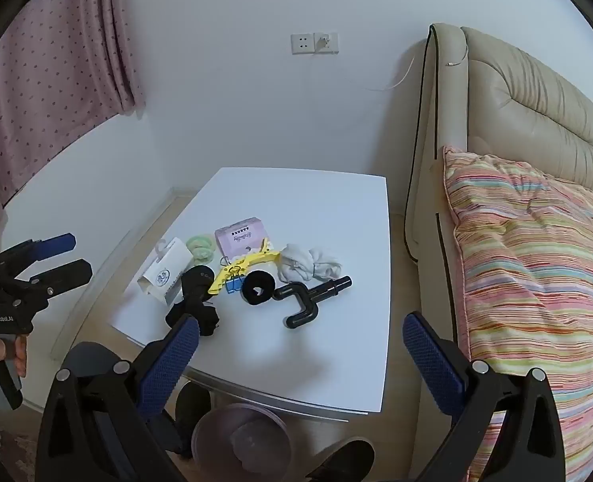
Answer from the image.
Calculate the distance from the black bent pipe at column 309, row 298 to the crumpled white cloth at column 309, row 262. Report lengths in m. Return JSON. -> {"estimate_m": 0.039}
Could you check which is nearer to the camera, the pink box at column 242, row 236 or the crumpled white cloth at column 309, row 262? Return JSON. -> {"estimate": "crumpled white cloth"}
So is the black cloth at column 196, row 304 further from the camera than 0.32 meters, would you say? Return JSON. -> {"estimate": false}
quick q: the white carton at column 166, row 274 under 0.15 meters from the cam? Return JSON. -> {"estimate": false}
